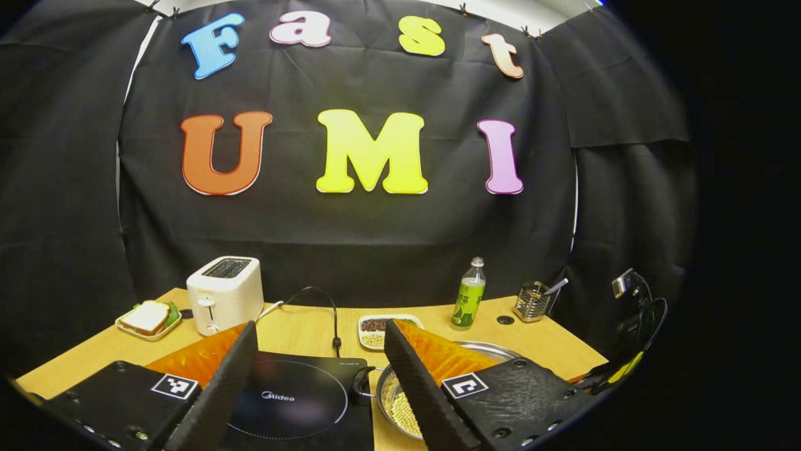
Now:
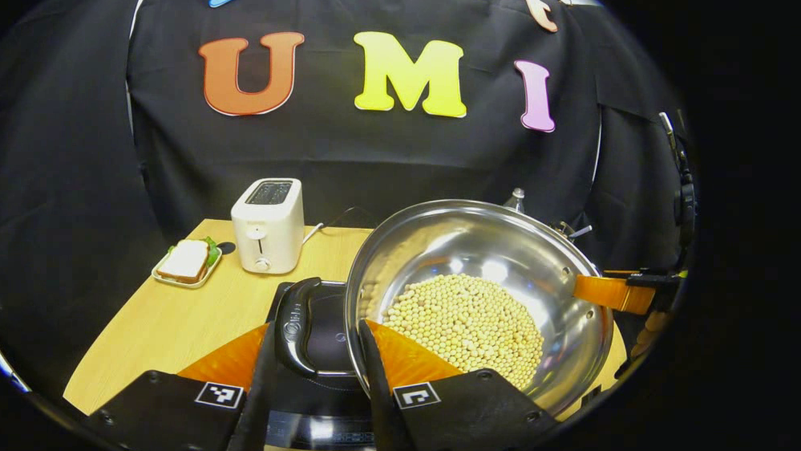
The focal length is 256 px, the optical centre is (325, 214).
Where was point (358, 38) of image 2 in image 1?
[321, 117]
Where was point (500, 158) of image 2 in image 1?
[466, 229]
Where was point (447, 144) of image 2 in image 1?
[408, 221]
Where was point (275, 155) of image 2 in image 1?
[242, 235]
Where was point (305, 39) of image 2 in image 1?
[273, 120]
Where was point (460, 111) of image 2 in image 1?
[421, 187]
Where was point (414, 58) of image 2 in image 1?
[374, 135]
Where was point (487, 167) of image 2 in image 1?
[453, 240]
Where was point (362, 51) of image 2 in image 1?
[325, 131]
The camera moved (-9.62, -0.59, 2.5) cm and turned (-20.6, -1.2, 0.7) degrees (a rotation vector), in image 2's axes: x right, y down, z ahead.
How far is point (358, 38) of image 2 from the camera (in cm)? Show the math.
Match in image 1: (321, 117)
Lens distortion: too large to triangulate
Depth ≈ 54.9 cm
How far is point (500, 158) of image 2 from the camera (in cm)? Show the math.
Match in image 1: (466, 229)
Lens distortion: too large to triangulate
Depth ≈ 66.9 cm
